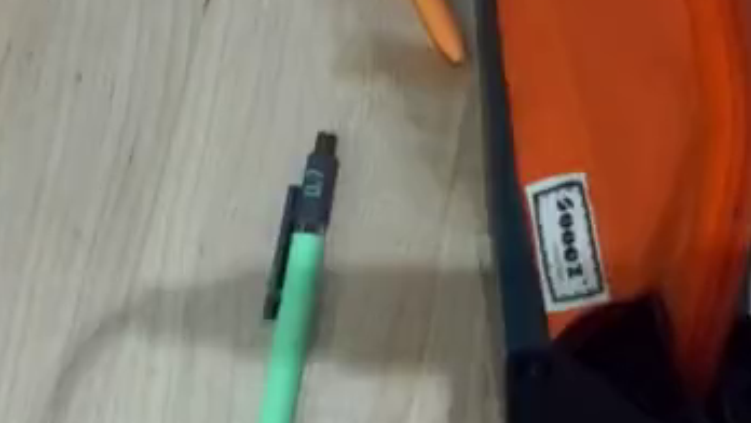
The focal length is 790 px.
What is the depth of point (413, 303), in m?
0.256
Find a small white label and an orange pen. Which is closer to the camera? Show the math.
Small white label: at (562, 203), depth ≈ 21.4 cm
Orange pen: at (432, 18), depth ≈ 26.2 cm
Depths: 21.4 < 26.2
Closer to the camera: small white label
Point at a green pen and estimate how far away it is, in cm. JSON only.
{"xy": [296, 266], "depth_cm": 24.6}
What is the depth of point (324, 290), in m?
0.254
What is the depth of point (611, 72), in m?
0.201
